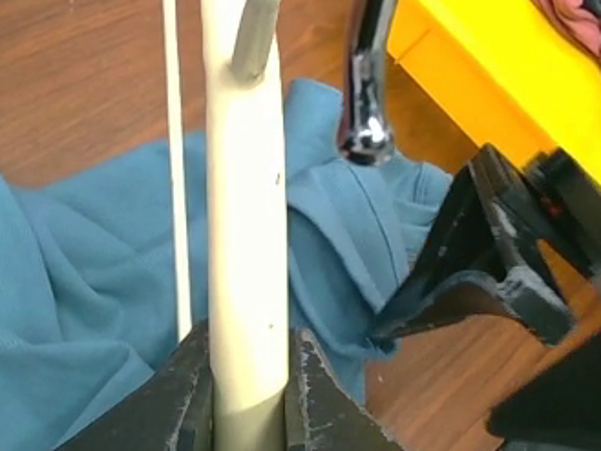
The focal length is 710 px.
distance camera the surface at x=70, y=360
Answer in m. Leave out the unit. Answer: 0.279
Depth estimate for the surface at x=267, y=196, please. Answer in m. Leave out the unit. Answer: 0.113
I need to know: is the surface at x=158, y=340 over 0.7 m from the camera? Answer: nope
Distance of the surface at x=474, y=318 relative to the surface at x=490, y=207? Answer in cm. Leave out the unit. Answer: 20.5
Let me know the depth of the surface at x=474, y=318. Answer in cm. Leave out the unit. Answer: 40.8
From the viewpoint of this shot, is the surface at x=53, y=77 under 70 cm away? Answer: yep
